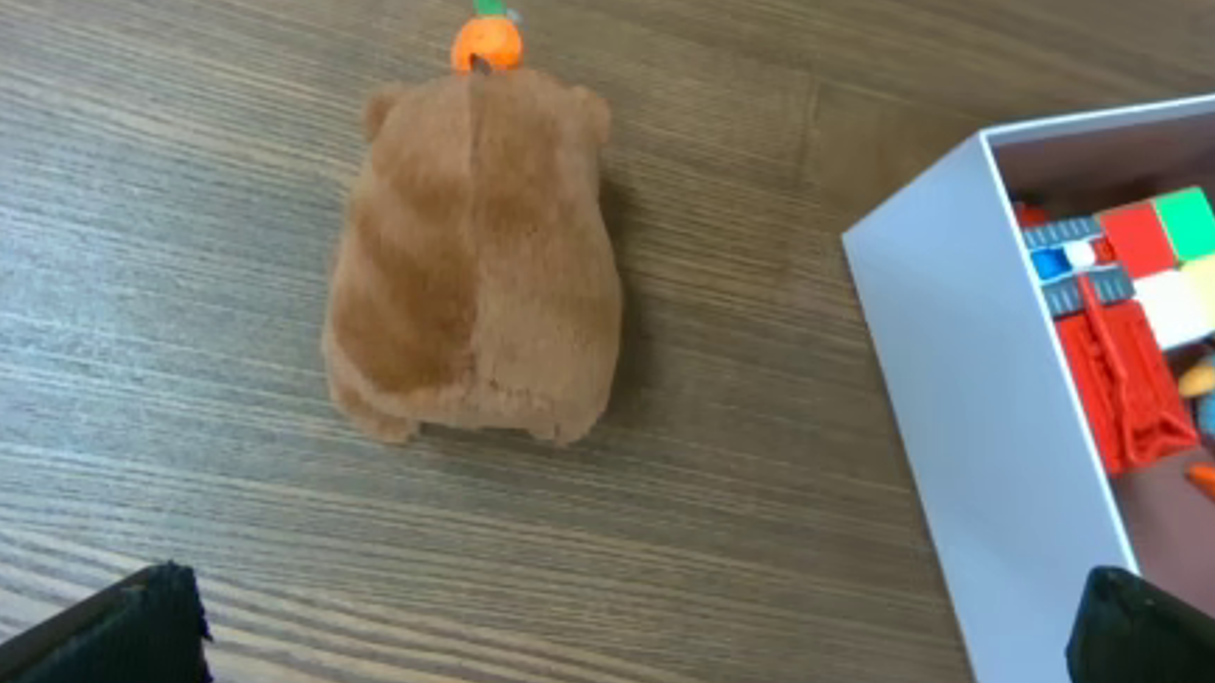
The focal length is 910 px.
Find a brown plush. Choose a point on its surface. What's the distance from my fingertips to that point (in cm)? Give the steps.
Where the fingertips would meet: pixel (633, 613), depth ≈ 9.5 cm
Brown plush: pixel (477, 292), depth ≈ 21.6 cm
Forward = object depth - fingertip depth = 21.6 - 9.5 = 12.1 cm
Right of the fingertips ≈ -3.8 cm
Down from the fingertips ≈ -3.4 cm
Total distance = √(forward² + right² + down²) = √(12.1² + (-3.8)² + (-3.4)²) = 13.1 cm
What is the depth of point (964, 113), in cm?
36.6
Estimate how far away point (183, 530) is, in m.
0.262
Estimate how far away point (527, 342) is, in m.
0.220
